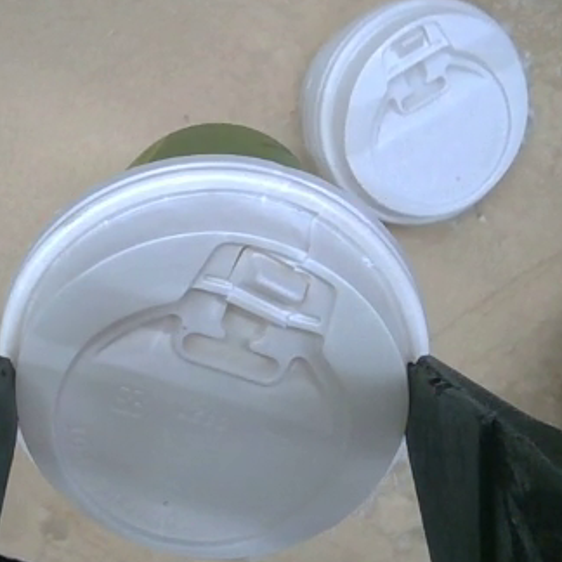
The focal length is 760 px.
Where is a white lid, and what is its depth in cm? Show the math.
Position in the image: (417, 78)
Opposite edges: (344, 31), (495, 182)
Apparent size = √((495 − 344)² + (182 − 31)²) = 214 px
Actual size ≈ 8.6 cm
Distance from the camera = focal length × actual size ÷ apparent size = 760 × 8.6 ÷ 214 = 30.5 cm
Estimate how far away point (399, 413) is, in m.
0.15
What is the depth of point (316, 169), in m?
0.31
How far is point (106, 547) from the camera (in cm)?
36.5
